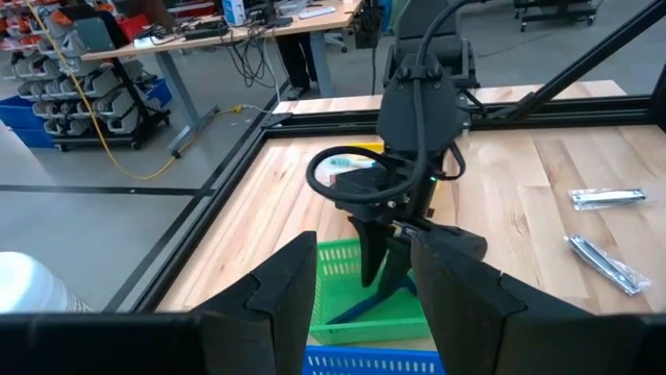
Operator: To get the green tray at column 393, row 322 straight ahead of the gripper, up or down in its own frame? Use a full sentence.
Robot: In the end effector's frame, the vertical direction toward the green tray at column 393, row 322 is down.
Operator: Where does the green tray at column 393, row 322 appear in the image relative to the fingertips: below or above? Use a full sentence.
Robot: In the image, the green tray at column 393, row 322 is below the fingertips.
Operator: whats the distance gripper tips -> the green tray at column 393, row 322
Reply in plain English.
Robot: Straight-line range from the fingertips to the green tray at column 393, row 322: 0.246 m.
